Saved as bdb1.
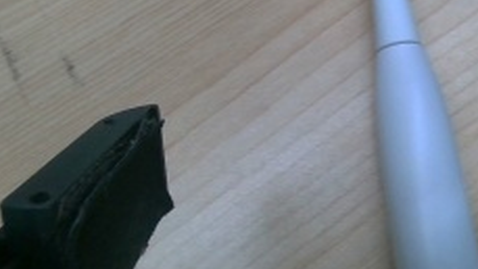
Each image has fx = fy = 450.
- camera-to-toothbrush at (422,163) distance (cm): 12.9
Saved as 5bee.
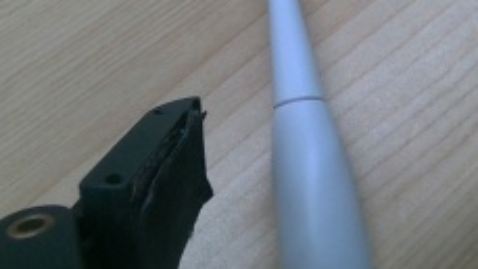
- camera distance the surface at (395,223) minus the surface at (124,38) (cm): -3.6
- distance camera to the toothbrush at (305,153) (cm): 12.3
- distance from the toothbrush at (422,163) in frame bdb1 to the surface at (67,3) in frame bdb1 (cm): 15.7
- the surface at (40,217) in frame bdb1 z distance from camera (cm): 6.5
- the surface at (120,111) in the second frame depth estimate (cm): 16.3
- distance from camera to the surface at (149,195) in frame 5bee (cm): 7.7
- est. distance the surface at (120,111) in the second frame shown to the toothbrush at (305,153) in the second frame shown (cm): 7.2
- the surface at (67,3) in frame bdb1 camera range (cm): 19.8
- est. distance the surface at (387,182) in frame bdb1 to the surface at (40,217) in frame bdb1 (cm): 10.1
